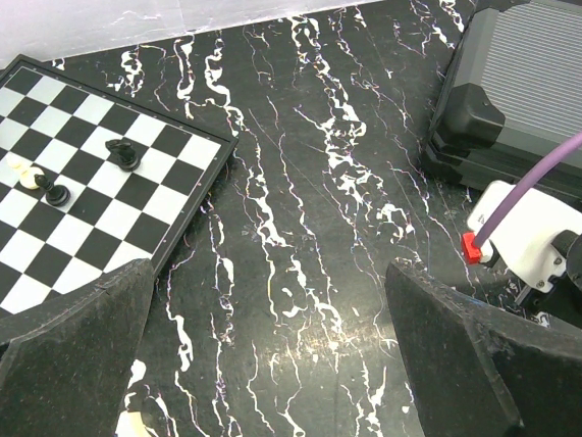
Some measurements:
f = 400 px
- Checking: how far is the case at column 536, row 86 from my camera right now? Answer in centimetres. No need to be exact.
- 39 centimetres.
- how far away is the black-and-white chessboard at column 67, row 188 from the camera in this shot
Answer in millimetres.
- 415 millimetres.
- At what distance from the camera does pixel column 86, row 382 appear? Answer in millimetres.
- 95 millimetres.
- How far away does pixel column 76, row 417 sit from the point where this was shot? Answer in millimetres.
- 91 millimetres.
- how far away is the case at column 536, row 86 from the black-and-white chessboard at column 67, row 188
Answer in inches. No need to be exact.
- 19 inches.
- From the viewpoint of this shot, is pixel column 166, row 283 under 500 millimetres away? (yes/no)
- Yes.
